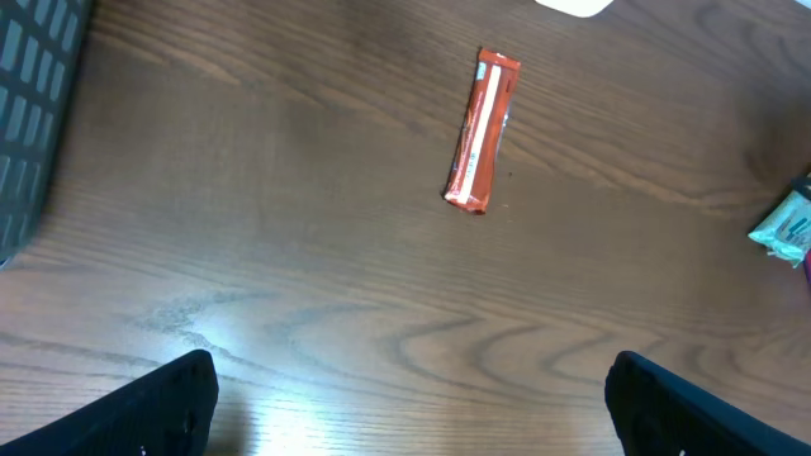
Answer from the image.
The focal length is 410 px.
> If a divider were set up midway between the orange snack packet seen at (x=469, y=189) and the pale green packet seen at (x=781, y=233), which compartment would the orange snack packet seen at (x=469, y=189) end up in, from the camera's view: left or right? Answer in JSON.
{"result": "left"}
> Is a rightward move in the image the correct choice for getting from the pale green packet seen at (x=781, y=233) to the orange snack packet seen at (x=469, y=189)? Answer in JSON.
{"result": "no"}
